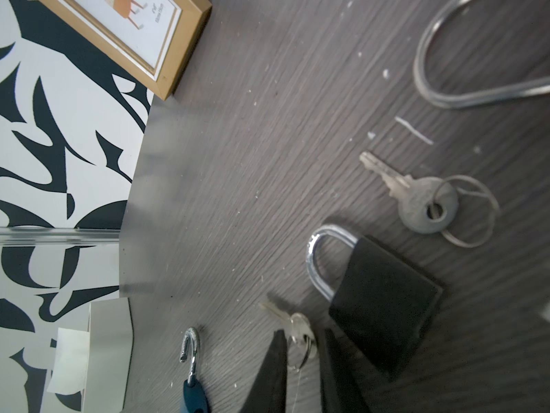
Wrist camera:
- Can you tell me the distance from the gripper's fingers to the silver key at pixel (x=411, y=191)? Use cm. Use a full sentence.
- The silver key at pixel (x=411, y=191) lies roughly 7 cm from the fingertips.
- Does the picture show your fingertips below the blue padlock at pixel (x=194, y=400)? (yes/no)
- No.
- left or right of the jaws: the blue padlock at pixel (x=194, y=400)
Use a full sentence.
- Relative to the gripper, the blue padlock at pixel (x=194, y=400) is on the left.
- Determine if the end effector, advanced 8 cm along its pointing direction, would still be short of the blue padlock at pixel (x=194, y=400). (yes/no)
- No
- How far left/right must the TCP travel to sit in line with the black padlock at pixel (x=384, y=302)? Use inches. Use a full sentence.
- The off-center distance of the black padlock at pixel (x=384, y=302) from the gripper centerline is 1 in to the right.
